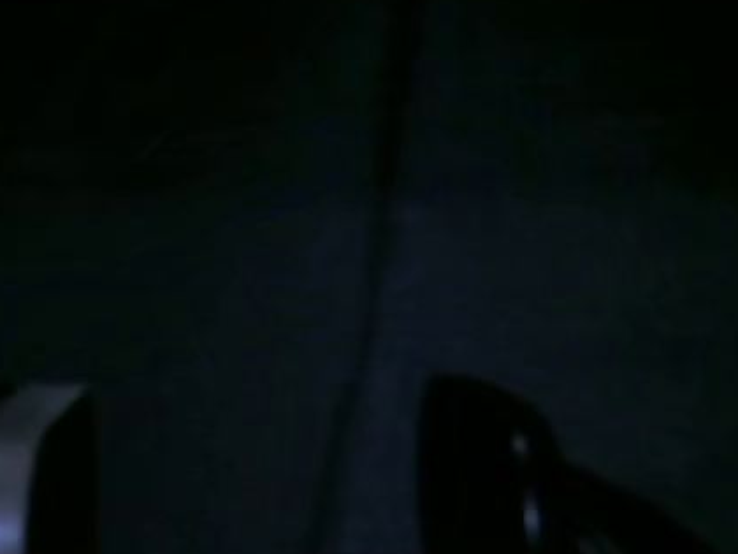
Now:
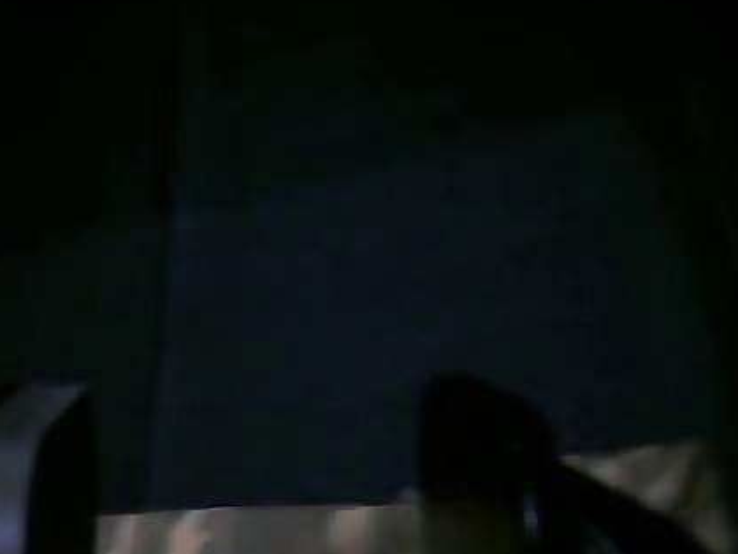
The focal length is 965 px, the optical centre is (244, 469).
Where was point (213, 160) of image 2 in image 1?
[453, 150]
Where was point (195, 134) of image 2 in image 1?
[435, 114]
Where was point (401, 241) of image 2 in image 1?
[683, 296]
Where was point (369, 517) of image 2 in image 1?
out of view
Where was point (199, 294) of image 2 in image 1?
[420, 308]
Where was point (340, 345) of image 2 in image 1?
[592, 409]
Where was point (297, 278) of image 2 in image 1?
[545, 314]
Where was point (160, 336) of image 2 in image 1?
[366, 350]
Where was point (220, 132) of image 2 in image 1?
[466, 118]
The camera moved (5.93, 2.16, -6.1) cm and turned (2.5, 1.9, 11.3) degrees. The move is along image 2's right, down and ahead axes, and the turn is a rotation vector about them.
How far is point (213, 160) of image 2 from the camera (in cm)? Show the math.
In image 1: (453, 150)
Lens distortion: small
Corrected for the turn = (453, 150) rotated by (-2.5, -1.9, -11.3) degrees = (356, 167)
Shift in x = 356 − 213 = 143 px
Pixels from centre = 356 − 244 = 112 px
Depth = (focal length × move right − pixels from centre × move ahead) ÷ shift = (965 × 5.93 − 112 × (-6.1)) ÷ 143 = (5722.45 − (-683.2)) ÷ 143 = 6405.65 ÷ 143 = 44.8 cm
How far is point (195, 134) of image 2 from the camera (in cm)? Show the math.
In image 1: (435, 114)
Lens distortion: small
Corrected for the turn = (435, 114) rotated by (-2.5, -1.9, -11.3) degrees = (332, 136)
Shift in x = 332 − 195 = 137 px
Pixels from centre = 332 − 244 = 88 px
Depth = (focal length × move right − pixels from centre × move ahead) ÷ shift = (965 × 5.93 − 88 × (-6.1)) ÷ 137 = (5722.45 − (-536.8)) ÷ 137 = 6259.25 ÷ 137 = 45.7 cm
